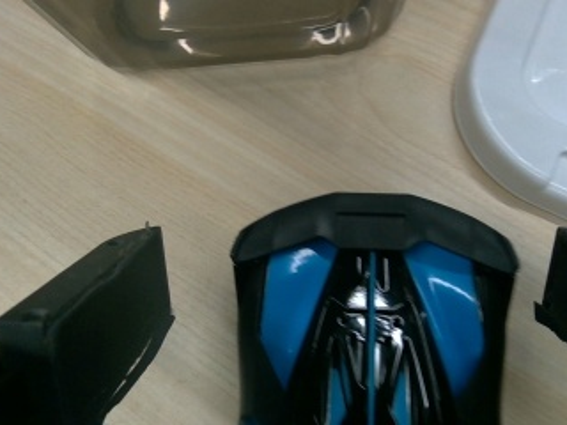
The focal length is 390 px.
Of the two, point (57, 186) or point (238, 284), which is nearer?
point (238, 284)

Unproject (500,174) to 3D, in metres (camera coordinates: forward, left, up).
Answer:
(0.122, -0.073, 0.013)

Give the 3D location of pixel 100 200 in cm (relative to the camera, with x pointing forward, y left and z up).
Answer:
(14.5, 6.5, 0.4)

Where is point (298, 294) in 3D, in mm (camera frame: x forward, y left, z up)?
(90, -4, -19)

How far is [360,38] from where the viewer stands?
0.488 feet

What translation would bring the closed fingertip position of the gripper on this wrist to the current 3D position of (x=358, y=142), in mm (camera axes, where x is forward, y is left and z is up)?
(26, -8, 32)

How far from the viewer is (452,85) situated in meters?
0.138

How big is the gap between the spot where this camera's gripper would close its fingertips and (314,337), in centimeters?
3.5

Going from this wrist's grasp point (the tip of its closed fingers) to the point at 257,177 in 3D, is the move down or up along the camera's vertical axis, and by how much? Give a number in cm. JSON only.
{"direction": "up", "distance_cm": 1.9}

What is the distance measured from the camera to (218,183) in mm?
140

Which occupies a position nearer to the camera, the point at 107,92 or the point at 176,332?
the point at 176,332

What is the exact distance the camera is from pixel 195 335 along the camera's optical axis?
4.97 inches

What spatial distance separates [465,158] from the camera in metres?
0.130

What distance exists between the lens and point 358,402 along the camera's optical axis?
0.084m

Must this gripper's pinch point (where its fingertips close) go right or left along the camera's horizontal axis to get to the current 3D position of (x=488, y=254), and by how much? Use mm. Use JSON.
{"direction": "right", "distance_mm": 29}

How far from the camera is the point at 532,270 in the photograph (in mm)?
116

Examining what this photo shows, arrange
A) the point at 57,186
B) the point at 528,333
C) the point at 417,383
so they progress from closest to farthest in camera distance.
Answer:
the point at 417,383
the point at 528,333
the point at 57,186

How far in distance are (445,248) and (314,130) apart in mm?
71

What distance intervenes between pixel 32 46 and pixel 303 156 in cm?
12.5

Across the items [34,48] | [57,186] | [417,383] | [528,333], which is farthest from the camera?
[34,48]

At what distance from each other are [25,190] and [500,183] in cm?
17.0

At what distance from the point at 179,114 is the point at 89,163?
0.124ft

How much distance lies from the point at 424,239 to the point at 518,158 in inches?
2.15

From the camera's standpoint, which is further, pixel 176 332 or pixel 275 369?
pixel 176 332

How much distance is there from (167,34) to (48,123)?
5.8cm

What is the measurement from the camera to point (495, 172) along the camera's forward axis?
0.124 m

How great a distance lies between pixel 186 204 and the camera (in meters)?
0.140
